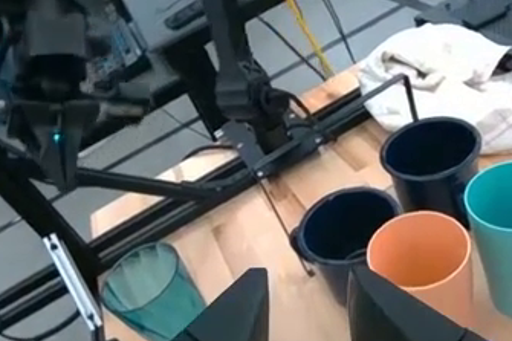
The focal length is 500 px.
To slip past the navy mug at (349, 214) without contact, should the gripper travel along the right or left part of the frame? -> Left.
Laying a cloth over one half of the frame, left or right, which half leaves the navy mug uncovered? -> Left.
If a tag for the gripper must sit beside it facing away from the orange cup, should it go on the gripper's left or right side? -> Left.
